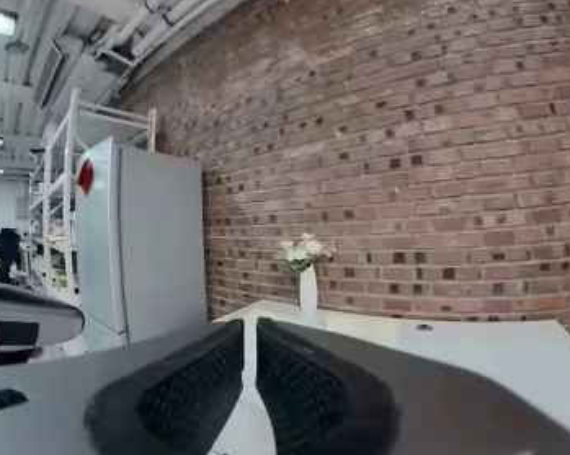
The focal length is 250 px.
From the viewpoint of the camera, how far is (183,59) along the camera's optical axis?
57.41 inches

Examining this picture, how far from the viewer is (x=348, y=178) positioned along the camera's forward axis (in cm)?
97.6

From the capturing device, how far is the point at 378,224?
0.93 m

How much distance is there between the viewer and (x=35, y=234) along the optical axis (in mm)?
2230

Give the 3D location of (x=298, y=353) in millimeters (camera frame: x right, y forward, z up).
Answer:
(5, 86, -46)

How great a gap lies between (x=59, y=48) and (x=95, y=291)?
2014 millimetres

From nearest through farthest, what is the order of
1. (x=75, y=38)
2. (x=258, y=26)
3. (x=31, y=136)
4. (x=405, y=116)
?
1. (x=405, y=116)
2. (x=258, y=26)
3. (x=75, y=38)
4. (x=31, y=136)

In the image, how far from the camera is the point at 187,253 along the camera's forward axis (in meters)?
1.21

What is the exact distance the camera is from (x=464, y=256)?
789mm

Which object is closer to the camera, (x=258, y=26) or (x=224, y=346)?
(x=224, y=346)

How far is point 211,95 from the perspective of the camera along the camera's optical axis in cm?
132.5

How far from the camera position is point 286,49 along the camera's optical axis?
1.05m

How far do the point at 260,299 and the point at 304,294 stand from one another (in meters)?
0.30

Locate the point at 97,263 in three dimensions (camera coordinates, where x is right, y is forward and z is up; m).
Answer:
(-0.837, 0.927, -0.185)

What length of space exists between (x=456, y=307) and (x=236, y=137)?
1.25m

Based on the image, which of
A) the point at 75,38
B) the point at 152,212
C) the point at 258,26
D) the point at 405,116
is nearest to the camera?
the point at 405,116

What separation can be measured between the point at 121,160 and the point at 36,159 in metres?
2.80

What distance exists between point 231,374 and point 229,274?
1.27 m

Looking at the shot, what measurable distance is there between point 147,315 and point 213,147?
96.2 centimetres

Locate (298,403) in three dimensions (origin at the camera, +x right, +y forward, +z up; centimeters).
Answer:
(0.6, 8.3, -6.5)

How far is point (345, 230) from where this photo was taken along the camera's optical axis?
3.276 ft

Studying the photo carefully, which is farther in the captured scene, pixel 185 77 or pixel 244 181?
pixel 185 77

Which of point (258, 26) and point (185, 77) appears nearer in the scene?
point (258, 26)
